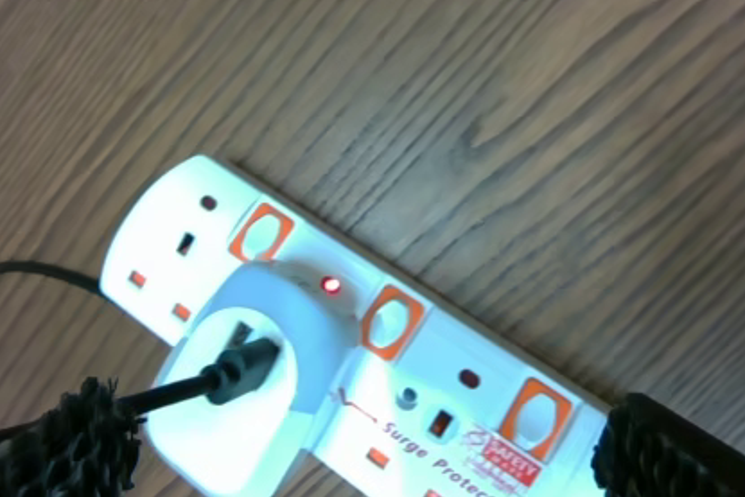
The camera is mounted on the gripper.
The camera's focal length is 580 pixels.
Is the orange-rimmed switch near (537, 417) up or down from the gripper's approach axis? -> down
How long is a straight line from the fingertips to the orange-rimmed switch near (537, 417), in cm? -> 10.1 centimetres
